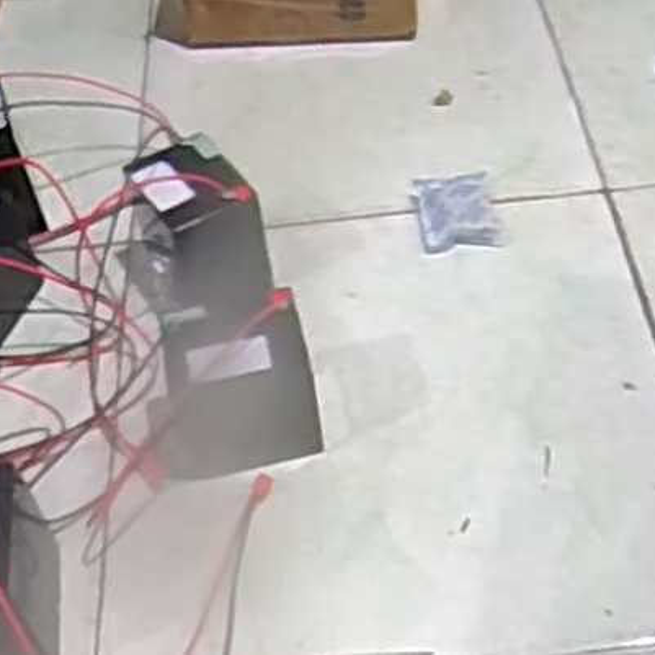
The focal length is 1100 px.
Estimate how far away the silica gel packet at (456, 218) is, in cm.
90.8
